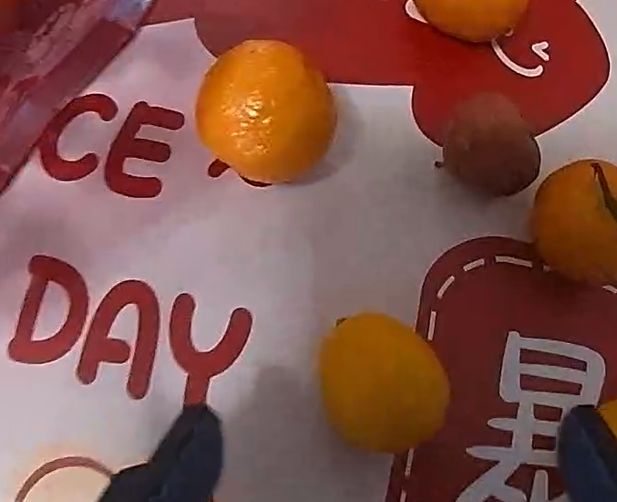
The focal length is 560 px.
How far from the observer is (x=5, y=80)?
6.80 inches

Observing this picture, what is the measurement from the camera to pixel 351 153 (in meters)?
0.17

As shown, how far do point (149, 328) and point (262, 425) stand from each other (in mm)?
42

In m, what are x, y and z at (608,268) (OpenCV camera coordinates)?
(0.087, 0.005, 0.147)

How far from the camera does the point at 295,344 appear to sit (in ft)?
0.51

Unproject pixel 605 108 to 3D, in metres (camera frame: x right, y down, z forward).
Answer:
(0.115, -0.058, 0.194)

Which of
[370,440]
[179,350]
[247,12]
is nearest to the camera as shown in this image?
[370,440]

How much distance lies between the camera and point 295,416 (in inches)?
5.86

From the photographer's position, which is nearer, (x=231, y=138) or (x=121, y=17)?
(x=121, y=17)

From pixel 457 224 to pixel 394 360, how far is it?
2.35 inches

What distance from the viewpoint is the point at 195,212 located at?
165 millimetres

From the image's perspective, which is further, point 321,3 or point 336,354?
point 321,3

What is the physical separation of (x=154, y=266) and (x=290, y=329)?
4.3 centimetres

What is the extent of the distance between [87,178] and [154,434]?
7.9 cm

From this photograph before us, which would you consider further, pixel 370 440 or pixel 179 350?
pixel 179 350

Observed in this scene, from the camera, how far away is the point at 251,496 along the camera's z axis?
0.463ft

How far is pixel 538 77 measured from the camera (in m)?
0.19

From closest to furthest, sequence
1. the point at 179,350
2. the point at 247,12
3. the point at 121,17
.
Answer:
the point at 121,17 < the point at 179,350 < the point at 247,12

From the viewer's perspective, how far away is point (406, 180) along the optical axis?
17.4cm

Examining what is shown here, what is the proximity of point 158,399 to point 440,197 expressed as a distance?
10.5 cm

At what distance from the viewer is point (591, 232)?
144mm

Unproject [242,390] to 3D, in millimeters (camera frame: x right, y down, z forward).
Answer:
(-18, 38, 150)

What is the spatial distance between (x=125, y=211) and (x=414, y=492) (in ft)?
0.38
